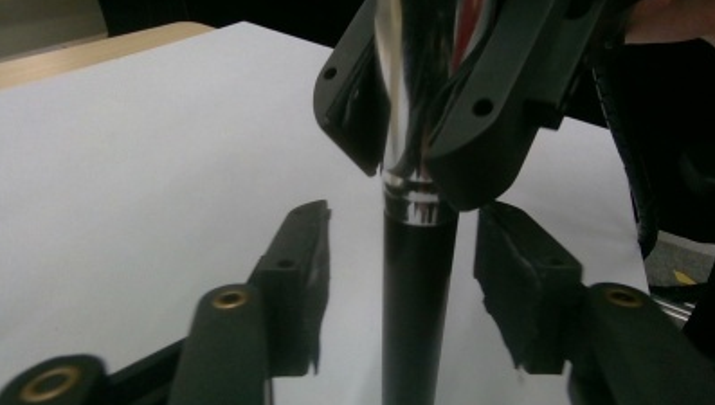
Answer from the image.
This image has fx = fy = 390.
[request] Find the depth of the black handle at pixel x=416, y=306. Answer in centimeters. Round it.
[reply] Around 10 centimeters
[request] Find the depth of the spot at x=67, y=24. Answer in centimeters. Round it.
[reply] Around 140 centimeters
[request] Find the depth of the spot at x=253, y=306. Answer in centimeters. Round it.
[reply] Around 7 centimeters
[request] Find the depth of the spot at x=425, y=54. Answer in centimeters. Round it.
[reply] Around 7 centimeters
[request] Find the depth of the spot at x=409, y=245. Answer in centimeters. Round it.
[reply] Around 9 centimeters
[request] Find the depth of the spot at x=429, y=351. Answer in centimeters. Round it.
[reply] Around 11 centimeters
